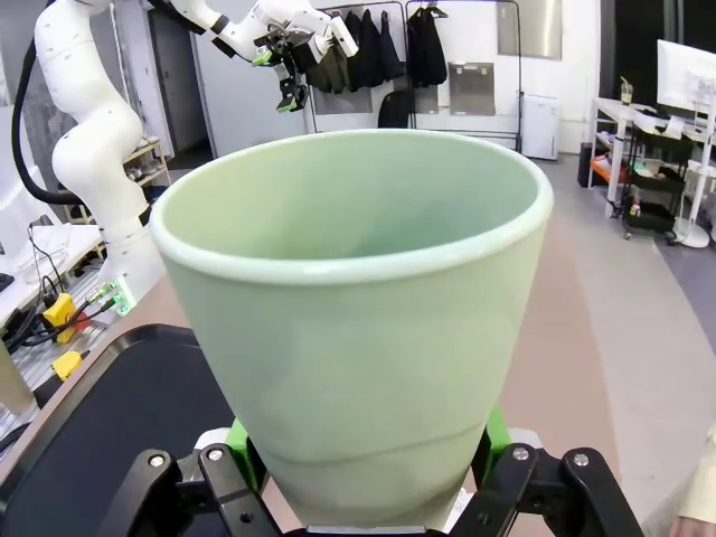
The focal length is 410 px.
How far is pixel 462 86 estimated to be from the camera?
11.136 feet

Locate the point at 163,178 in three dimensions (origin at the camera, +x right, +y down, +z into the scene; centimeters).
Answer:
(-171.7, -92.4, 319.9)

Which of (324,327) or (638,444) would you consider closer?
(324,327)

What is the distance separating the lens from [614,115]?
2095 mm

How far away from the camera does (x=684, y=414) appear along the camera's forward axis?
1.105 m

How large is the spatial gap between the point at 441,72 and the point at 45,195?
3.314 meters

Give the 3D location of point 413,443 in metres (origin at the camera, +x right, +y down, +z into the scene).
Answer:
(0.012, 0.034, 0.083)

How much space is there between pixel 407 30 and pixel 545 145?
5.308ft

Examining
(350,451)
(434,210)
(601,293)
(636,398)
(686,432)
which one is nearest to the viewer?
(350,451)

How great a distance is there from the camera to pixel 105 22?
2.417 meters

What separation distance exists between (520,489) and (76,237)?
4.177 ft

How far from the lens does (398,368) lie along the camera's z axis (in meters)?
0.067

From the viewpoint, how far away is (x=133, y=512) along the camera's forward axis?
0.252 ft

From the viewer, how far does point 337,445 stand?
0.081 metres

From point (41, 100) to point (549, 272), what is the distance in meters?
3.853

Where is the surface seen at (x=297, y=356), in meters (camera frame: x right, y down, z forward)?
(-0.010, 0.012, 0.065)

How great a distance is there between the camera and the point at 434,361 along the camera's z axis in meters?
0.069

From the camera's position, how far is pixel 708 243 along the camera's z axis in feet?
6.489

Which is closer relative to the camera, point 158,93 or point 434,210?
point 434,210

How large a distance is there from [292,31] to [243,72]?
3.582 m

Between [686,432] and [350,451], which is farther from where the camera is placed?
[686,432]

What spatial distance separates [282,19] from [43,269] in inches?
33.14

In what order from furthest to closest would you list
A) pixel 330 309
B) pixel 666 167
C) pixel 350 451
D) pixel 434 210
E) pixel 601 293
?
1. pixel 666 167
2. pixel 601 293
3. pixel 434 210
4. pixel 350 451
5. pixel 330 309
